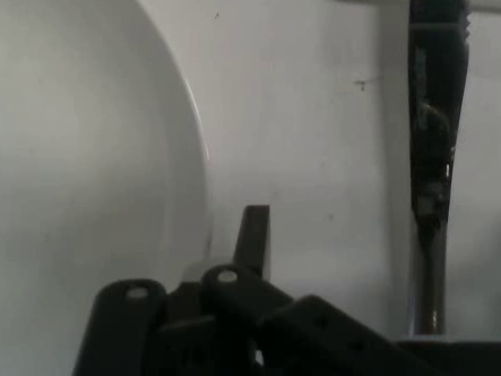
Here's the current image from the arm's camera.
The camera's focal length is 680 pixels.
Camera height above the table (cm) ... 21
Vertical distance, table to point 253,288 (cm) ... 9
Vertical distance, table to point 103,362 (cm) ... 11
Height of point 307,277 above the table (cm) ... 0
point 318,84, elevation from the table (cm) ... 0
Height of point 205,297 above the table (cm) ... 8
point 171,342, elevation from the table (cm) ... 9
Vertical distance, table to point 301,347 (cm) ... 11
